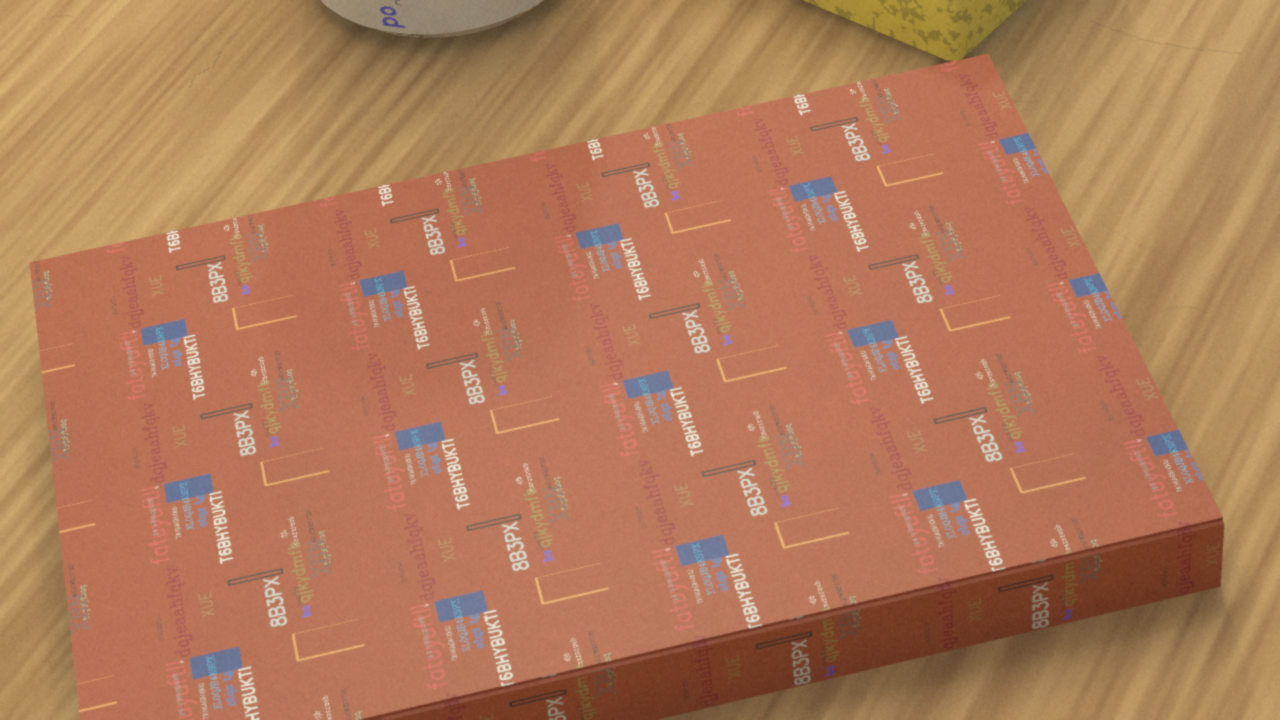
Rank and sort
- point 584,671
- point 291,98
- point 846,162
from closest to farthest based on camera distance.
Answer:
point 584,671
point 846,162
point 291,98

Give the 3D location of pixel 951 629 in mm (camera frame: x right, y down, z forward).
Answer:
(65, 56, 621)

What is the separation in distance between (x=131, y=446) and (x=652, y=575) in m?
0.126

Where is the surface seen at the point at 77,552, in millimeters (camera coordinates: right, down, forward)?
(-121, 41, 642)

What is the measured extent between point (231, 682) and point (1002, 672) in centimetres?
15.9

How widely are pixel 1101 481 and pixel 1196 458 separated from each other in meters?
0.040

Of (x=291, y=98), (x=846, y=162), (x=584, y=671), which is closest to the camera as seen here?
(x=584, y=671)

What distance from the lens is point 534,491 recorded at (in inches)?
25.26

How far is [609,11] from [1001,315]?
17.6 centimetres

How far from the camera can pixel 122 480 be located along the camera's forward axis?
2.152 ft

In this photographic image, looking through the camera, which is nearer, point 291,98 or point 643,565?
point 643,565

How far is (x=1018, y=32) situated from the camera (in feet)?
2.530

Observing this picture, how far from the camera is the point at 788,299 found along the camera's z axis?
677 millimetres

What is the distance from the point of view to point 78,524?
2.125 ft

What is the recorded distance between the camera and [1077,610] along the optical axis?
626 millimetres

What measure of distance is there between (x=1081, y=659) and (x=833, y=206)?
133mm

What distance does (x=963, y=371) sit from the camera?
655mm

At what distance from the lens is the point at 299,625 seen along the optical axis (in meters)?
0.621

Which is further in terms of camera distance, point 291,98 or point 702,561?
point 291,98

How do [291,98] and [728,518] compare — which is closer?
[728,518]

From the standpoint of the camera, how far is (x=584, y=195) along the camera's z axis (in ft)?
2.328

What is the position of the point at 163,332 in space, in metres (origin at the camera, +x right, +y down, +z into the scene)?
(-0.110, -0.006, 0.689)

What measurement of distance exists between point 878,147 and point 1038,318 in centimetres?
7.0
